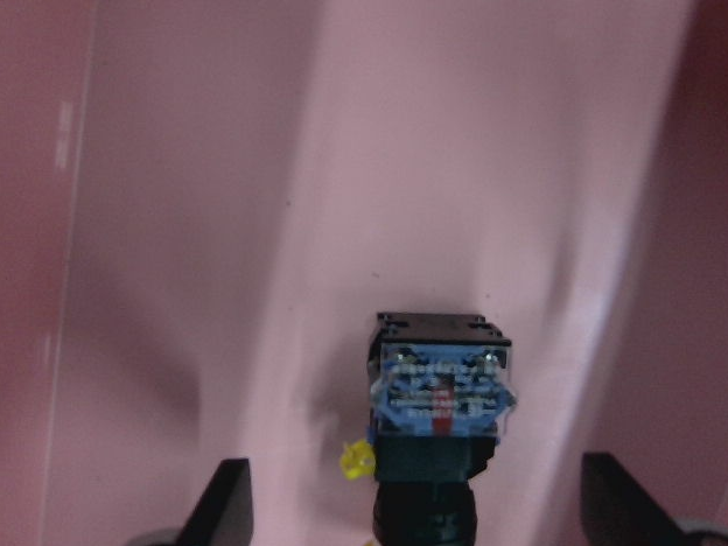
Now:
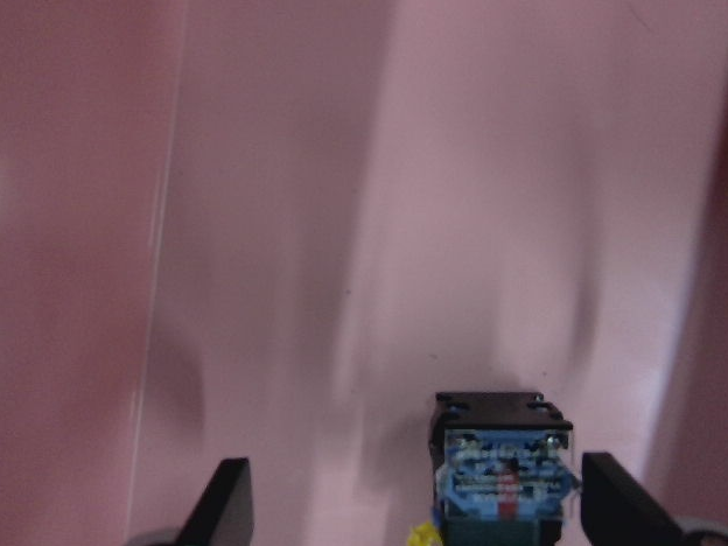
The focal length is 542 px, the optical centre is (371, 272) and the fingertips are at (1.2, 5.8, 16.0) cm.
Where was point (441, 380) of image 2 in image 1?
[382, 300]
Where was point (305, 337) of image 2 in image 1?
[240, 252]
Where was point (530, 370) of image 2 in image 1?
[473, 293]
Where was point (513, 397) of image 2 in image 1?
[455, 317]
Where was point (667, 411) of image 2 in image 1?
[607, 338]
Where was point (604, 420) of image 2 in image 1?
[544, 345]
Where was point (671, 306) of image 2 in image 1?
[617, 232]
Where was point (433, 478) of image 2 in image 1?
[369, 396]
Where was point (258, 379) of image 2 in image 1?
[189, 297]
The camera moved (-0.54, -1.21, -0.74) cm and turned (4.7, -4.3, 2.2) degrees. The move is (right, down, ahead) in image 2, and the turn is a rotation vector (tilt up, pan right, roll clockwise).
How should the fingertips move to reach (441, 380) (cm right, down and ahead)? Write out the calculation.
Same point in image 1: (382, 300)
Lens distortion: small
Corrected for the turn = (382, 300) rotated by (-4.7, 4.3, -2.2) degrees = (425, 344)
Parallax in y = 344 - 380 = -36 px
Pixels from centre = 344 - 272 = 72 px
Depth = (focal length * move down - pixels from centre * move ahead) / parallax = (542 * (-1.21) - 72 * (-0.74)) / (-36) = (-655.82 - (-53.28)) / (-36) = -602.54 / (-36) = 16.7 cm
Right of the camera = (x - centre x) * depth / focal length = (441 - 371) * 16.7 / 542 = 2.2 cm
Down from the camera = (y - centre y) * depth / focal length = (380 - 272) * 16.7 / 542 = 3.3 cm
Offset = (right, down, depth) - fingertips = (2.2, 3.3, 16.7) - (1.2, 5.8, 16.0) = (1.0, -2.5, 0.7) cm
If I closed now, would that point be between the fingertips? no
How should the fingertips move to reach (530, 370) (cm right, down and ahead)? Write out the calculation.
Same point in image 1: (473, 293)
Lens distortion: small
Corrected for the turn = (473, 293) rotated by (-4.7, 4.3, -2.2) degrees = (518, 334)
Parallax in y = 334 - 370 = -36 px
Pixels from centre = 334 - 272 = 62 px
Depth = (focal length * move down - pixels from centre * move ahead) / parallax = (542 * (-1.21) - 62 * (-0.74)) / (-36) = (-655.82 - (-45.88)) / (-36) = -609.94 / (-36) = 16.9 cm
Right of the camera = (x - centre x) * depth / focal length = (530 - 371) * 16.9 / 542 = 5.0 cm
Down from the camera = (y - centre y) * depth / focal length = (370 - 272) * 16.9 / 542 = 3.1 cm
Offset = (right, down, depth) - fingertips = (5.0, 3.1, 16.9) - (1.2, 5.8, 16.0) = (3.8, -2.7, 0.9) cm
If I closed now, would that point be between the fingertips? no
